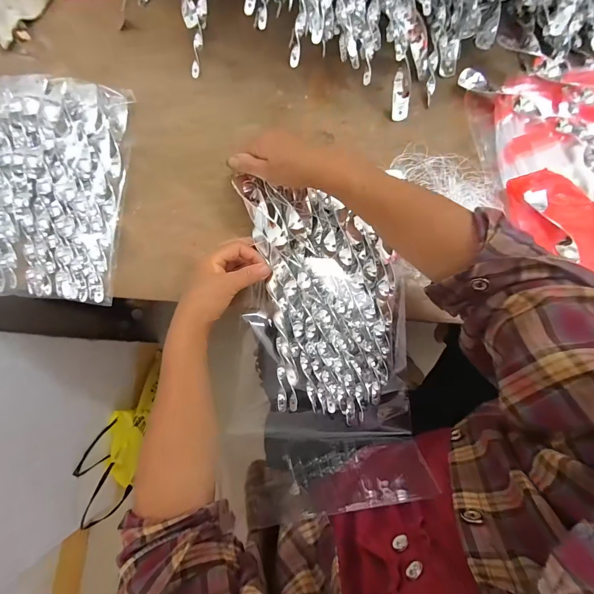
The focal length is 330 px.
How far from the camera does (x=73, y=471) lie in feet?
2.412

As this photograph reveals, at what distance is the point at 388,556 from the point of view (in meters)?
0.231

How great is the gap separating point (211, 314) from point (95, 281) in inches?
7.15

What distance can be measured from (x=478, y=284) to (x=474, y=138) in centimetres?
30.8

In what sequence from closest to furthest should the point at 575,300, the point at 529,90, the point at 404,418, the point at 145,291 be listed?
1. the point at 575,300
2. the point at 404,418
3. the point at 145,291
4. the point at 529,90

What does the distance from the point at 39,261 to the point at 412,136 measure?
21.26 inches

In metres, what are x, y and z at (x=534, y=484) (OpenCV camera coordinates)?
(0.150, 0.118, 0.207)

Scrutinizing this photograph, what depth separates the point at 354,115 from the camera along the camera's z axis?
1.606ft

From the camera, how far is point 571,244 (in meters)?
0.421

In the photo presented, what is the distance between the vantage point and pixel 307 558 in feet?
0.895

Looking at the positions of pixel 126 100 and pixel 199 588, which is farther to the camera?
pixel 126 100

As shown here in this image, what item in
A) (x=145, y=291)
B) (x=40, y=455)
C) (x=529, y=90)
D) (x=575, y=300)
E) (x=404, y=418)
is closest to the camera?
(x=575, y=300)

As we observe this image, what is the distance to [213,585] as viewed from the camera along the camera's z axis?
0.249m

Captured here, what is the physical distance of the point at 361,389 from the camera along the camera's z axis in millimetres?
393

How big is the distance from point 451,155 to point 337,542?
0.488m

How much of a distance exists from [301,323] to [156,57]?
1.538ft

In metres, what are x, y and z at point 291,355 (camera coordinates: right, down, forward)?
(-0.007, 0.070, 0.395)

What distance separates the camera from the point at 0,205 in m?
0.422

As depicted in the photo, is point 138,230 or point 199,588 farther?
point 138,230

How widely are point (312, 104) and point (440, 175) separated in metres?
0.215

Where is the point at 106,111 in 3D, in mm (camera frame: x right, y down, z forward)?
(-265, -257, 455)

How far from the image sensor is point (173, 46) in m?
0.507

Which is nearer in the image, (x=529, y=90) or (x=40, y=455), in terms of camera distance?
(x=529, y=90)
